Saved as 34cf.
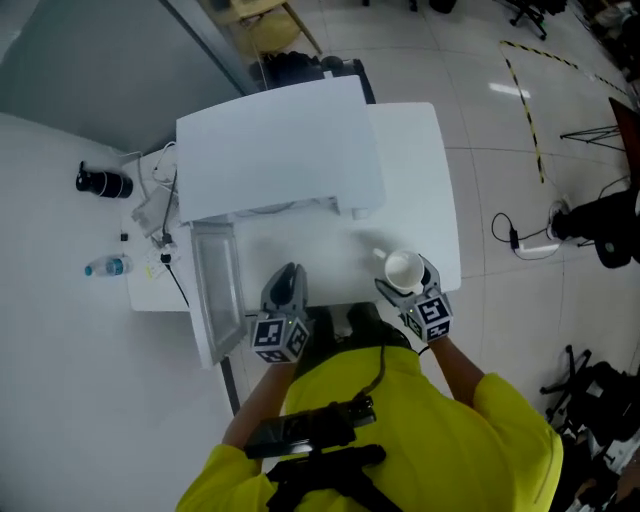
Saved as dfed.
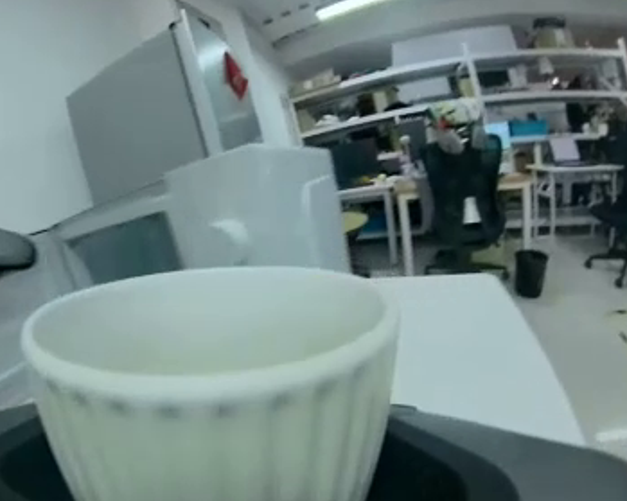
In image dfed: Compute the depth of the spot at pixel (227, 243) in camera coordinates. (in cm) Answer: 21.7
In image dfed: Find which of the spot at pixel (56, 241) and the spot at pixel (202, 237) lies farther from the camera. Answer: spot at pixel (56, 241)
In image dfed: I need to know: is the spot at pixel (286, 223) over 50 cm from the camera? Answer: No.
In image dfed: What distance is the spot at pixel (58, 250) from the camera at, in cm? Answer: 33.1
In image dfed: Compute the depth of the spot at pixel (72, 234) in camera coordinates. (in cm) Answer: 32.5
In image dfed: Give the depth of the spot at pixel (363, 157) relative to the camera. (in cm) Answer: 276.4
